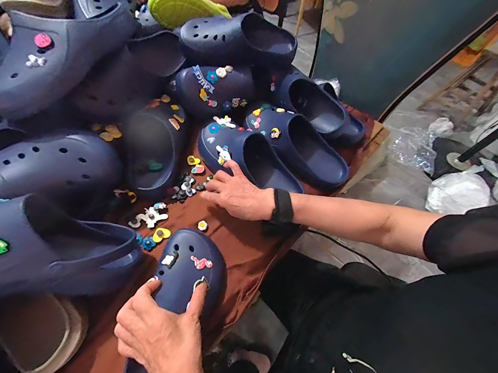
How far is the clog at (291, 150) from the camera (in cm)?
49.9
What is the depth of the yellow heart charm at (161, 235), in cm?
42.9
